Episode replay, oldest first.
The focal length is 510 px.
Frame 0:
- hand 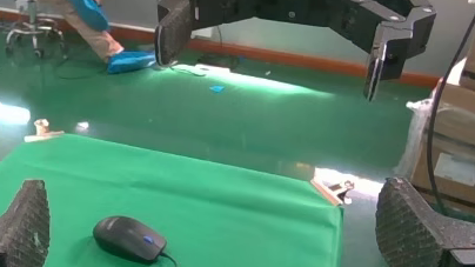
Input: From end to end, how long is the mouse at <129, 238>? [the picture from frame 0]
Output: approx. 0.104 meters
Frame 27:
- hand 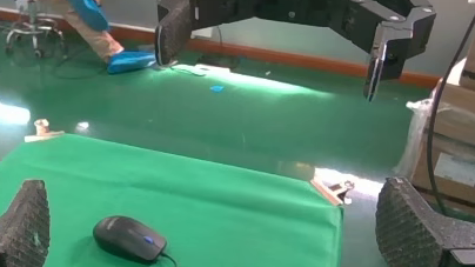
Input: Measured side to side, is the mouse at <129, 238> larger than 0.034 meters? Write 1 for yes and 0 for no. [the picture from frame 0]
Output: 1
